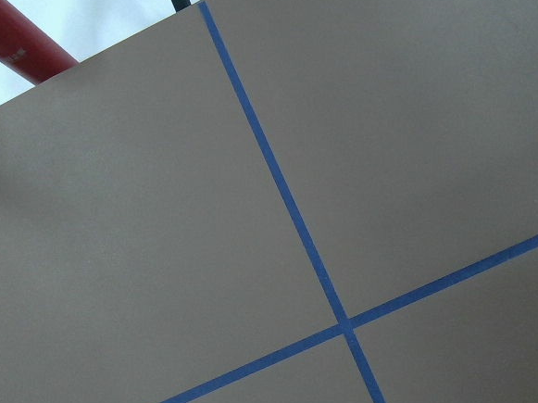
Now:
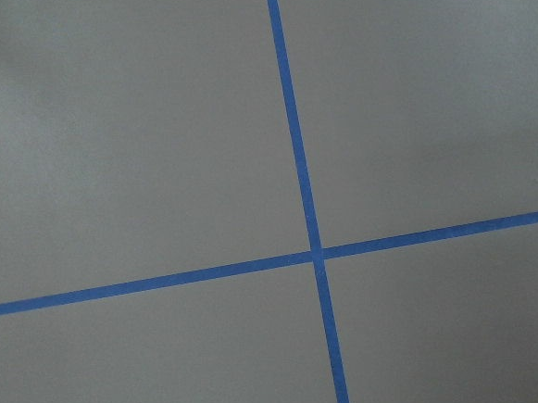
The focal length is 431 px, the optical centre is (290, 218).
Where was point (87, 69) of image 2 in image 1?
[101, 208]
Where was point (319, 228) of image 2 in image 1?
[340, 300]
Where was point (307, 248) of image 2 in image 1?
[335, 322]
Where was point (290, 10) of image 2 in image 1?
[263, 108]
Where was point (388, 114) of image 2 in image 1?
[376, 177]
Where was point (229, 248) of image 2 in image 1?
[263, 340]
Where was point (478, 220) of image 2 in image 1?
[488, 254]
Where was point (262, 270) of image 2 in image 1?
[298, 353]
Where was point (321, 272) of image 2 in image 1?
[354, 342]
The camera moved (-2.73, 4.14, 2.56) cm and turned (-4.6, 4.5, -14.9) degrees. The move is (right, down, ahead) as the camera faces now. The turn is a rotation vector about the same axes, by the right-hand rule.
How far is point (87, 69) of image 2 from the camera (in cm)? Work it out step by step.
Same point in image 1: (101, 208)
Lens distortion: small
Corrected for the turn = (101, 208) rotated by (4.6, -4.5, 14.9) degrees = (71, 117)
Parallax in y = 117 - 69 = 48 px
Pixels from centre = 117 - 218 = -101 px
Depth = (focal length * move down - pixels from centre * move ahead) / parallax = (431 * 4.14 - (-101) * 2.56) / 48 = (1784.34 - (-258.56)) / 48 = 2042.9 / 48 = 42.6 cm
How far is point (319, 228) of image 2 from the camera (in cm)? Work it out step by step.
Same point in image 1: (340, 300)
Lens distortion: small
Corrected for the turn = (340, 300) rotated by (4.6, -4.5, 14.9) degrees = (288, 270)
Parallax in y = 270 - 228 = 42 px
Pixels from centre = 270 - 218 = 52 px
Depth = (focal length * move down - pixels from centre * move ahead) / parallax = (431 * 4.14 - 52 * 2.56) / 42 = (1784.34 - 133.12) / 42 = 1651.22 / 42 = 39.3 cm
